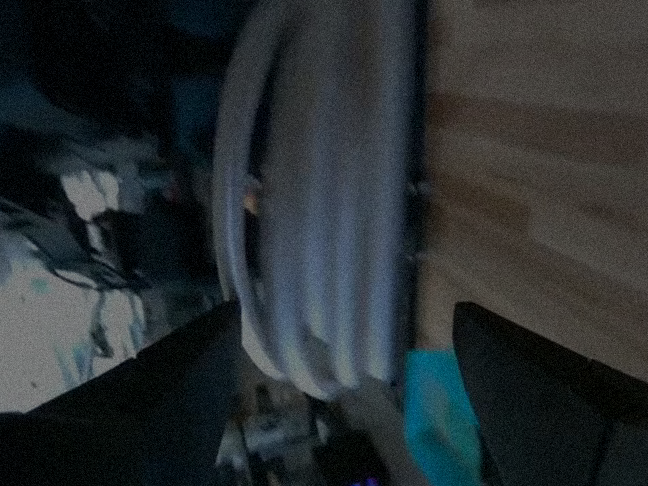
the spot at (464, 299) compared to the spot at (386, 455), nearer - The spot at (464, 299).
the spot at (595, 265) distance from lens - 39.2cm.
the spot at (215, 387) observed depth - 8.2cm.
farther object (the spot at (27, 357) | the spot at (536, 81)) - The spot at (27, 357).
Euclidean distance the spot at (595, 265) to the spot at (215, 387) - 40.5cm.
